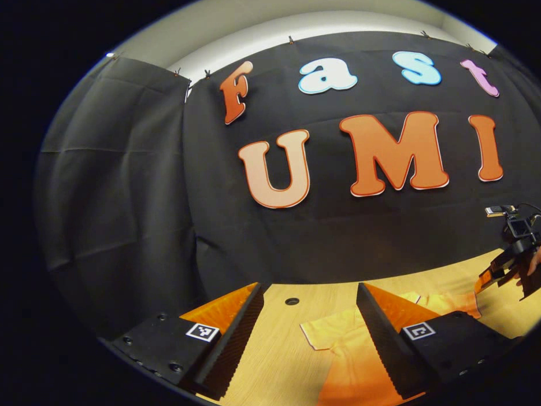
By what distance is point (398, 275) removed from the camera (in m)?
0.582

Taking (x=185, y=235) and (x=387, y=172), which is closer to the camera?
(x=387, y=172)

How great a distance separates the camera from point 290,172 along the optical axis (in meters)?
0.692

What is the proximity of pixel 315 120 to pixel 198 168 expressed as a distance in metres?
0.602

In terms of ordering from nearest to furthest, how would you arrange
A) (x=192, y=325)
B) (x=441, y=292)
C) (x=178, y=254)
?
(x=192, y=325) < (x=441, y=292) < (x=178, y=254)

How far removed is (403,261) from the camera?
567 millimetres

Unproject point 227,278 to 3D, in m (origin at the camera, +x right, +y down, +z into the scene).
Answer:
(-0.231, 0.419, 0.840)

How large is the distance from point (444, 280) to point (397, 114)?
0.757 metres

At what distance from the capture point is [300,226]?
70.8 cm

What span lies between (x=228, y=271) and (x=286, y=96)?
94.6 centimetres

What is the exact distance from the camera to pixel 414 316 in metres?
0.064

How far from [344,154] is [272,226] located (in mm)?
427

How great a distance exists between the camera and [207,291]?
813 millimetres

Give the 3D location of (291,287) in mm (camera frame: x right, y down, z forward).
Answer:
(76, 424, 741)

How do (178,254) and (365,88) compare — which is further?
(178,254)

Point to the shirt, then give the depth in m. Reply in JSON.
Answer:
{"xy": [343, 341], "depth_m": 0.330}

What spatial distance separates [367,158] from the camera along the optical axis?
0.565 m

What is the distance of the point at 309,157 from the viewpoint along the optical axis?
0.650 metres
